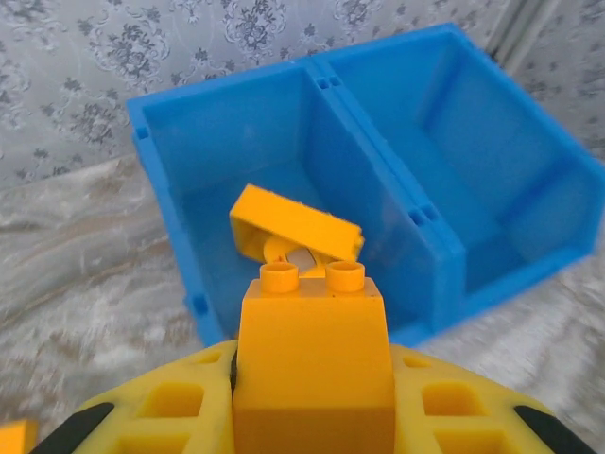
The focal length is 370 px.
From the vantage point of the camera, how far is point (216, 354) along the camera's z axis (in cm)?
8.3

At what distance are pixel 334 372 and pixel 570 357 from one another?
0.34 m

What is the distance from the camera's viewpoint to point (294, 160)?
392mm

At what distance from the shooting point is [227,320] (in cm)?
30.4

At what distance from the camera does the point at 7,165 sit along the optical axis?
354mm

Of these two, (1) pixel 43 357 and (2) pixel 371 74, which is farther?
(2) pixel 371 74

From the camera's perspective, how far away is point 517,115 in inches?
12.27

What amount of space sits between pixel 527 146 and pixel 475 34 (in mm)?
287

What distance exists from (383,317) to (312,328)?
0.02 m

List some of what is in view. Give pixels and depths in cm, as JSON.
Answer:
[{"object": "orange brick", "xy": [312, 345], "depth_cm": 7.6}]

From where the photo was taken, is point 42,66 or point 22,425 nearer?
point 22,425

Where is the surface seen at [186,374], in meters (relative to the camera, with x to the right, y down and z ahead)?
(-0.024, 0.029, 0.074)

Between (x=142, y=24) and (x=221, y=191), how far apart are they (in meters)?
0.16

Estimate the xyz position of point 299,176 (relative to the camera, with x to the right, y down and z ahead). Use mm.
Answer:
(-8, -53, 384)

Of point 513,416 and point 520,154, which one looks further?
point 520,154

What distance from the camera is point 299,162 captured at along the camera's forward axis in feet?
1.28

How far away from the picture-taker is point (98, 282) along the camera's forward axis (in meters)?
0.32

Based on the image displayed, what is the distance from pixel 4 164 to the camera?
0.35 metres
